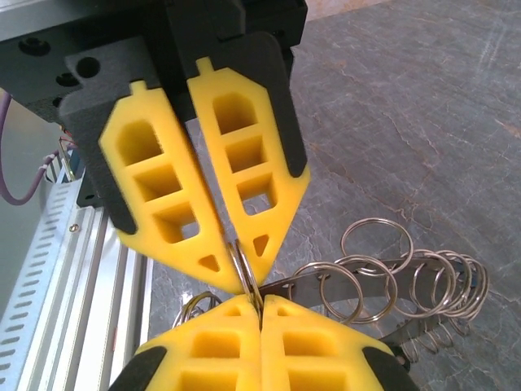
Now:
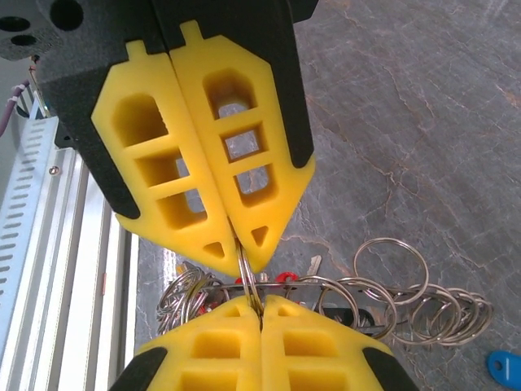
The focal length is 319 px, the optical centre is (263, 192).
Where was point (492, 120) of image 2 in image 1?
[497, 152]
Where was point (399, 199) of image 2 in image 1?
[413, 235]
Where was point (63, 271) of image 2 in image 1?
[75, 327]
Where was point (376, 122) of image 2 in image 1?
[381, 163]
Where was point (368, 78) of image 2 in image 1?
[369, 124]
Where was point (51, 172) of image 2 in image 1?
[71, 229]
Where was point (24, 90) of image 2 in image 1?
[54, 158]
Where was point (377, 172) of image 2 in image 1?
[387, 209]
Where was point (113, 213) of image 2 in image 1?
[127, 266]
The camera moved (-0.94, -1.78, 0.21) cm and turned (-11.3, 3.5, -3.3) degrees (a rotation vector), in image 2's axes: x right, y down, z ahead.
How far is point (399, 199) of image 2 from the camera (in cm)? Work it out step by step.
In image 1: (413, 235)
Lens distortion: small
Without the rotation = (413, 235) rotated by (11.3, -3.5, 3.3) degrees = (388, 179)
Shift in y = 179 − 199 = -20 px
Pixels from centre = 179 − 192 = -13 px
Depth = (focal length × move down − pixels from centre × move ahead) ÷ shift = (319 × (-1.78) − (-13) × 0.21) ÷ (-20) = (-567.82 − (-2.73)) ÷ (-20) = -565.09 ÷ (-20) = 28.3 cm
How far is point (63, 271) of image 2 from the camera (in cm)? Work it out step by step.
In image 1: (75, 327)
Lens distortion: small
Without the rotation = (75, 327) rotated by (11.3, -3.5, 3.3) degrees = (54, 250)
Shift in y = 250 − 271 = -21 px
Pixels from centre = 250 − 192 = 58 px
Depth = (focal length × move down − pixels from centre × move ahead) ÷ shift = (319 × (-1.78) − 58 × 0.21) ÷ (-21) = (-567.82 − 12.18) ÷ (-21) = -580 ÷ (-21) = 27.6 cm
